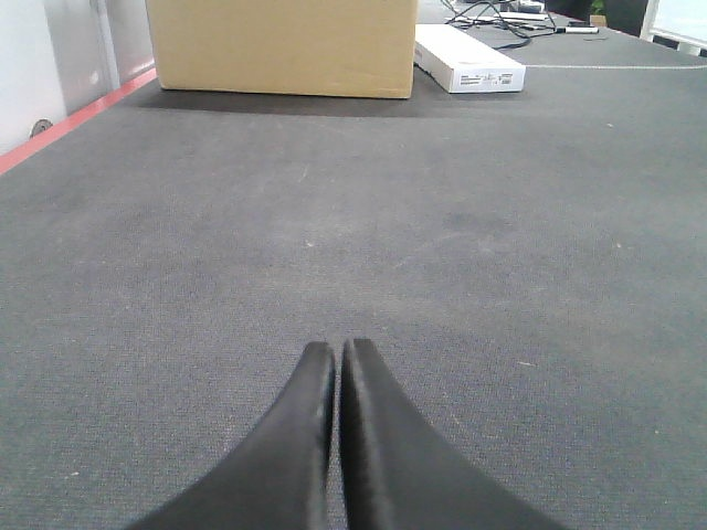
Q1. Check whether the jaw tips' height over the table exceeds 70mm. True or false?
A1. True

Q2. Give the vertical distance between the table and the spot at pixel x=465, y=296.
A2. Approximately 0mm

